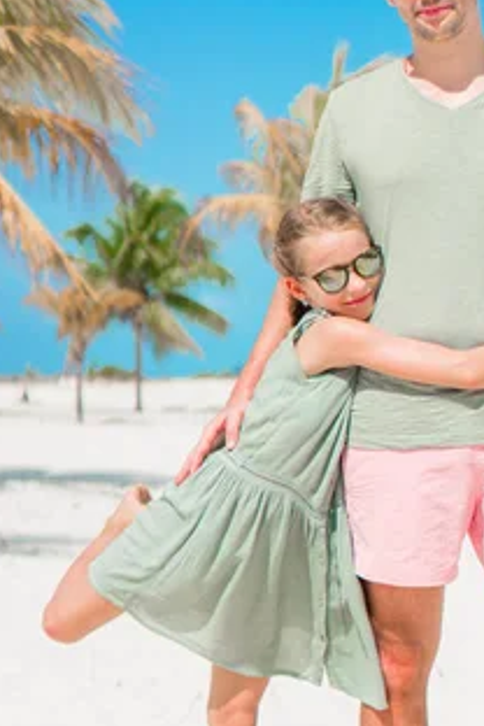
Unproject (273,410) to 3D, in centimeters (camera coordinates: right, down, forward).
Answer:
(7, 10, 282)

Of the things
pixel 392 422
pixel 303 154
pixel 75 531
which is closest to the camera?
pixel 392 422

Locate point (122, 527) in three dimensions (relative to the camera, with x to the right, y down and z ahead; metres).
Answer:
(-0.26, 0.36, 3.00)

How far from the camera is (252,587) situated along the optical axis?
2815 millimetres

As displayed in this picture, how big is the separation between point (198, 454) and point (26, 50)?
9.45 metres

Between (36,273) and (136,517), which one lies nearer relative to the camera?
(136,517)

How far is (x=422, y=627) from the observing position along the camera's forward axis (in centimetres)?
284

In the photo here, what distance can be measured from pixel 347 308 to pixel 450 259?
238mm

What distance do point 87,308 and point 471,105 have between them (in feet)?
90.6

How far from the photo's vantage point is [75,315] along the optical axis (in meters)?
30.6

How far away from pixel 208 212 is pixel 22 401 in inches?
557

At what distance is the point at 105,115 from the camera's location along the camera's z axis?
1228 cm

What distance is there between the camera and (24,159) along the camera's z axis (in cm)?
1295

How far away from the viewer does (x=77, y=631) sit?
2.98 metres

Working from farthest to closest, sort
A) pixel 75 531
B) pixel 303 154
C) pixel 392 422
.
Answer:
pixel 303 154 > pixel 75 531 > pixel 392 422

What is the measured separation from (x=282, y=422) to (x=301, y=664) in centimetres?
51

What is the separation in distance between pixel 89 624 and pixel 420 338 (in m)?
0.96

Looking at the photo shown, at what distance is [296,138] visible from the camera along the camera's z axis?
77.2 ft

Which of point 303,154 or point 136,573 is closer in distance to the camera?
point 136,573

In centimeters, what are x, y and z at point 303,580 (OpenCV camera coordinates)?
(13, 45, 284)

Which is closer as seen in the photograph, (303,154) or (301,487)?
(301,487)

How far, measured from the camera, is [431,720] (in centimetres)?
513

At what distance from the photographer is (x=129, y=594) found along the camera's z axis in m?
2.86
